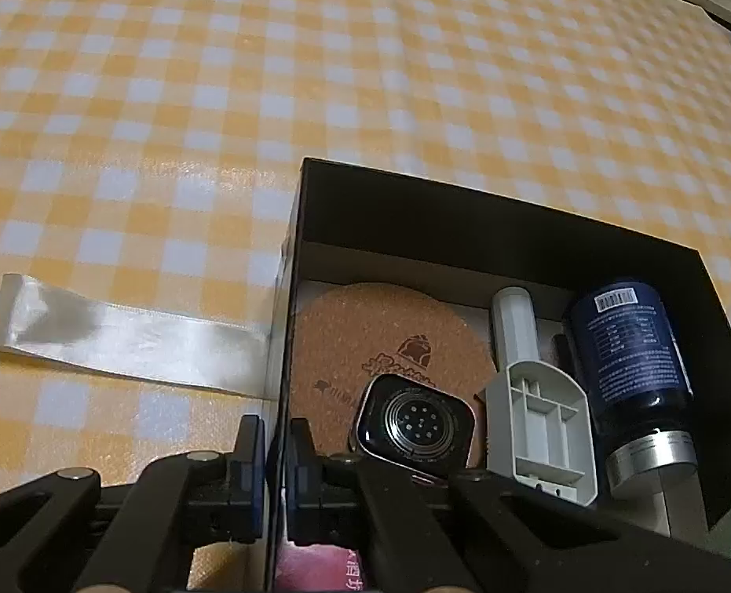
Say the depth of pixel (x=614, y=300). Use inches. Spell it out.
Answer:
Ten inches.
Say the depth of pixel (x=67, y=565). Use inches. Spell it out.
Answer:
Three inches.
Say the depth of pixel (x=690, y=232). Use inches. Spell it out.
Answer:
Fifteen inches.
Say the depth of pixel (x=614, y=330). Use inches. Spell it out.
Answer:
Ten inches.
